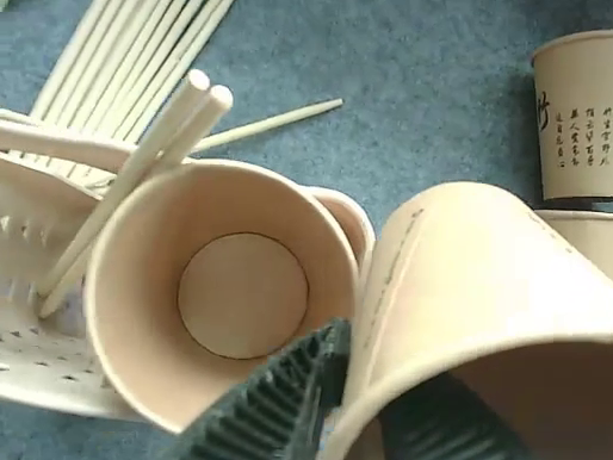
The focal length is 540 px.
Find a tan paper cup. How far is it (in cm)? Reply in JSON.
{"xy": [594, 76], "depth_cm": 30.3}
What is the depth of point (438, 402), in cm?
10.0
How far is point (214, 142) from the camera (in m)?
0.334
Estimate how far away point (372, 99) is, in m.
0.357
